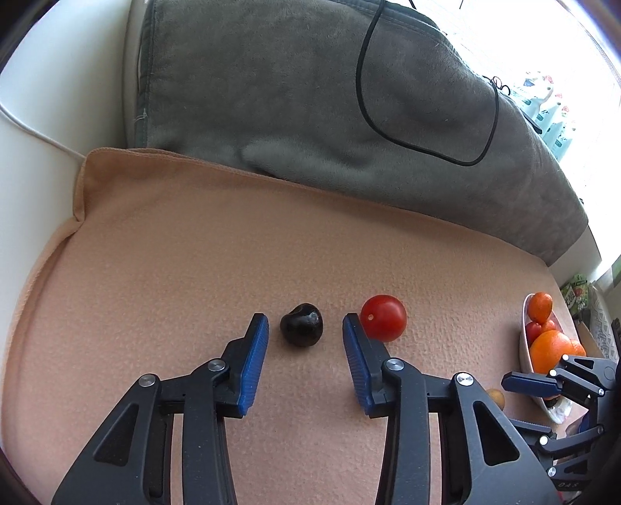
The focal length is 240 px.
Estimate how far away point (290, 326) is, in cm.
12.8
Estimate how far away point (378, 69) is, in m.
0.134
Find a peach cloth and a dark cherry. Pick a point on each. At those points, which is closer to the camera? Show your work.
Peach cloth: at (173, 248), depth ≈ 15.2 cm
Dark cherry: at (302, 325), depth ≈ 12.8 cm
Comparison: 12.8 < 15.2
Closer: dark cherry
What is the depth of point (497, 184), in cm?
19.5
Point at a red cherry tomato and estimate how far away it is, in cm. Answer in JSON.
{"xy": [382, 314], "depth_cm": 13.9}
